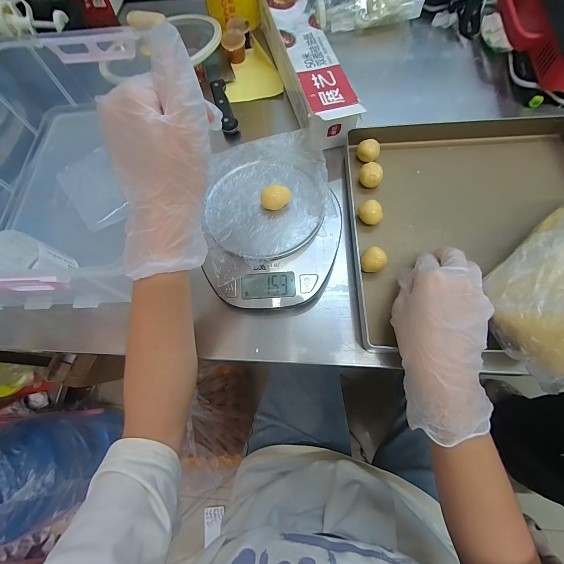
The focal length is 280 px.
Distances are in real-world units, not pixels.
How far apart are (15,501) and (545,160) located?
1145 mm

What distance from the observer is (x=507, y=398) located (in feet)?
2.93

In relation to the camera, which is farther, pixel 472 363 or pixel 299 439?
pixel 299 439

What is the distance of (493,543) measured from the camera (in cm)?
22.6

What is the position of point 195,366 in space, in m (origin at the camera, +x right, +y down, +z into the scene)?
(-0.088, 0.085, 0.281)

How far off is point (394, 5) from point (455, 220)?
1.254 ft

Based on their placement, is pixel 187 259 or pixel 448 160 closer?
pixel 187 259

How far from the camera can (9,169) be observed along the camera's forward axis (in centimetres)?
39.8

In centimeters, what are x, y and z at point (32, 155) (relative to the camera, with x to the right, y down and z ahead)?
(-37.5, -19.0, 41.5)

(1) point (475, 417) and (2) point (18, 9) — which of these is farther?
(2) point (18, 9)

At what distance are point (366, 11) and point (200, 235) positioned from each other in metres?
0.50

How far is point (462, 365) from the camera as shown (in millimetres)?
216

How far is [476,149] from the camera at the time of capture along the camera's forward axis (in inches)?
14.43

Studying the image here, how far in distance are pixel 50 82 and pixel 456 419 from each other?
68.3 centimetres

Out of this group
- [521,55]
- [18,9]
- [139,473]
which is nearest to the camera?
[139,473]

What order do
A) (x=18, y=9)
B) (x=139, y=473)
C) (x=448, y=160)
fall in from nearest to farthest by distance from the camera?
(x=139, y=473)
(x=448, y=160)
(x=18, y=9)

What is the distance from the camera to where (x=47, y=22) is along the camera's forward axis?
0.53 metres

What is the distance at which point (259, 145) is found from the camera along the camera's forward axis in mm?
352

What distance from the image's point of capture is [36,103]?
0.44 m

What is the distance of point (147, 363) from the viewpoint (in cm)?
24.4

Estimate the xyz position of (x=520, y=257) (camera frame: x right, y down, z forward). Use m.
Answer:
(0.218, -0.023, 0.253)

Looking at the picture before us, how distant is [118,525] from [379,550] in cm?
21.0

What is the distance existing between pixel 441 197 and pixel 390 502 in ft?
1.28
